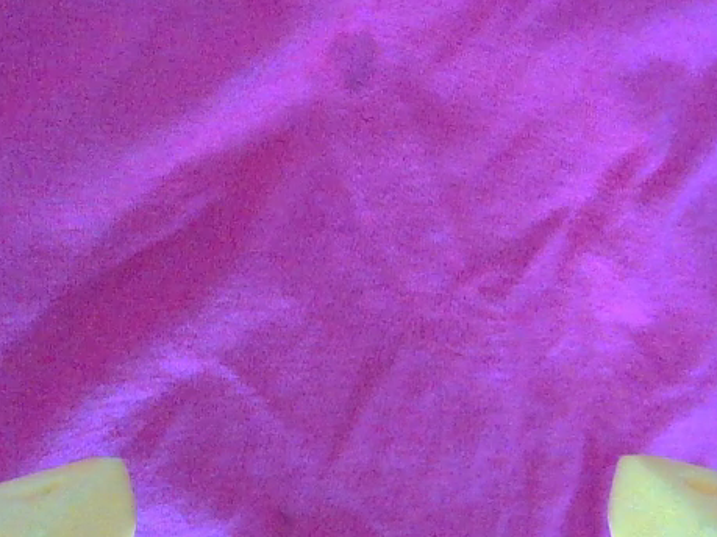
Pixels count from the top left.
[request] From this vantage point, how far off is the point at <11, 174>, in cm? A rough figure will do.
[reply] 13 cm
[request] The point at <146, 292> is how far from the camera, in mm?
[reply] 136 mm
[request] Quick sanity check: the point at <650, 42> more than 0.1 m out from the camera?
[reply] Yes
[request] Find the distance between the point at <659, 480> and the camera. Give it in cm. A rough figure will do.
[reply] 8 cm
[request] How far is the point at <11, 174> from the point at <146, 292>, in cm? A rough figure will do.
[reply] 4 cm
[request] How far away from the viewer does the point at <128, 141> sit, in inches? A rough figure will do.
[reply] 5 in
